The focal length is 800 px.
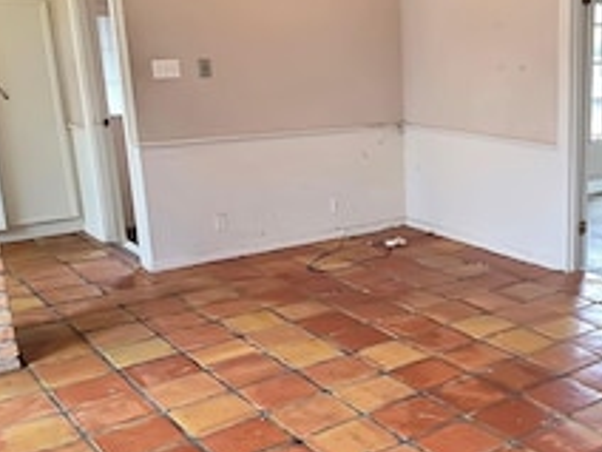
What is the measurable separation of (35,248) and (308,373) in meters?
3.25

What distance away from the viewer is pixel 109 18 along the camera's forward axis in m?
6.04

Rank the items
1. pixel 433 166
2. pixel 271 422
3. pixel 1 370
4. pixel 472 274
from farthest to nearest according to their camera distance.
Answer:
pixel 433 166
pixel 472 274
pixel 1 370
pixel 271 422

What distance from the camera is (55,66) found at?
6.54 m

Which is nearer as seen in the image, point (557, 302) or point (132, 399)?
point (132, 399)

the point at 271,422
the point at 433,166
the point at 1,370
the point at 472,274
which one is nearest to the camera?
the point at 271,422

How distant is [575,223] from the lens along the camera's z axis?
4966mm

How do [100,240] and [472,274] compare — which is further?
[100,240]

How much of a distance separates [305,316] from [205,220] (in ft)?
4.77

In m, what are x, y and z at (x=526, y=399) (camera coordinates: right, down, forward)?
(0.96, 0.75, 3.32)

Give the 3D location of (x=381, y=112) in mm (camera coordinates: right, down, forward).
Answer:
(642, -870, 6235)

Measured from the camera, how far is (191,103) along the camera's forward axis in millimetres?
5624

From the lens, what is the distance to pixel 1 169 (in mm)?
6583

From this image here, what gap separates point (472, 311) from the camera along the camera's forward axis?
447cm

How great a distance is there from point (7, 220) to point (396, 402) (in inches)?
162

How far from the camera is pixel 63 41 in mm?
6421

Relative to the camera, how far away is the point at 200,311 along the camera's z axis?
485 cm

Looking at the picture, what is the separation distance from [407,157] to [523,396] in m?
3.29

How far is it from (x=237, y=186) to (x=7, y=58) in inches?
73.9

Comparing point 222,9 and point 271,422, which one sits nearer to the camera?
point 271,422

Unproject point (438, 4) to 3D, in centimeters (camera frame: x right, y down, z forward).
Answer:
(100, -160, 578)

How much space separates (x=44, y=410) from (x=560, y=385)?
219cm

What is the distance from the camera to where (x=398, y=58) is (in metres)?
6.22
